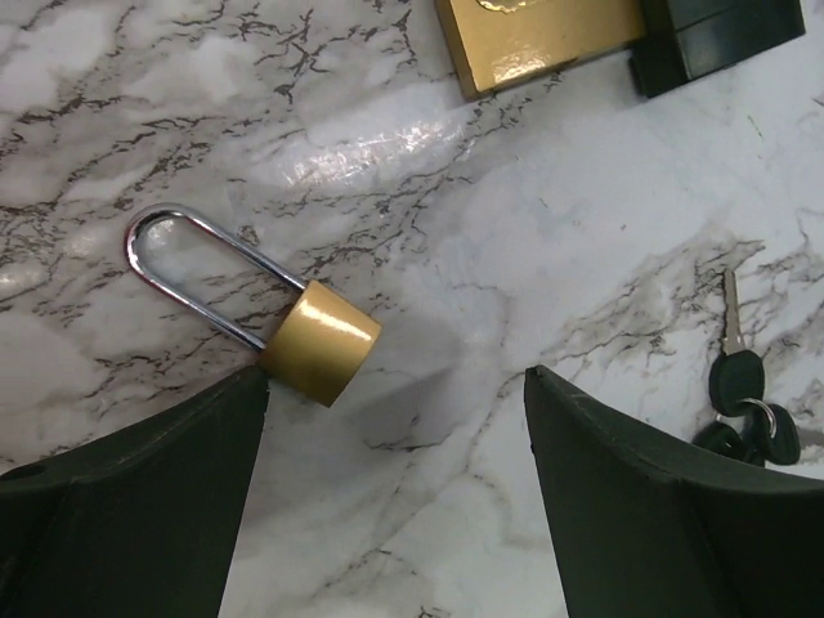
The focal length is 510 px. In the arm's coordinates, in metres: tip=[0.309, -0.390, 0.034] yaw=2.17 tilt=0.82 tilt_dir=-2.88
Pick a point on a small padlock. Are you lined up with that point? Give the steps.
Small padlock: pixel (325, 340)
Spot straight below the gripper: (378, 366)
Error right in the image: about -0.020 m
Error up in the image: about 0.012 m
Image right, in the arm's axes = (cos(yaw), sin(yaw)) = (cos(2.17), sin(2.17)) = (-0.564, 0.826)
Image up, in the arm's axes = (-sin(yaw), cos(yaw)) = (-0.826, -0.564)
Move = error right * image right + error up * image up = -0.020 * (-0.564, 0.826) + 0.012 * (-0.826, -0.564) = (0.001, -0.023) m
New position = tip + move = (0.309, -0.390) + (0.001, -0.023) = (0.310, -0.413) m
Distance to move = sqrt(0.001^2 + (-0.023)^2) = 0.023 m
Lined up (within 0.02 m)? 0.023 >= 0.02, so no
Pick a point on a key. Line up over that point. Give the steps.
Key: pixel (737, 374)
Spot straight below the gripper: (378, 366)
Error right in the image: about 0.155 m
Error up in the image: about -0.014 m
Image right, in the arm's axes = (cos(yaw), sin(yaw)) = (cos(2.17), sin(2.17)) = (-0.564, 0.826)
Image up, in the arm's axes = (-sin(yaw), cos(yaw)) = (-0.826, -0.564)
Move = error right * image right + error up * image up = 0.155 * (-0.564, 0.826) + (-0.014) * (-0.826, -0.564) = (-0.076, 0.136) m
New position = tip + move = (0.309, -0.390) + (-0.076, 0.136) = (0.233, -0.254) m
Distance to move = sqrt((-0.076)^2 + 0.136^2) = 0.156 m
Lined up before the move (within 0.02 m)? 0.156 >= 0.02, so no
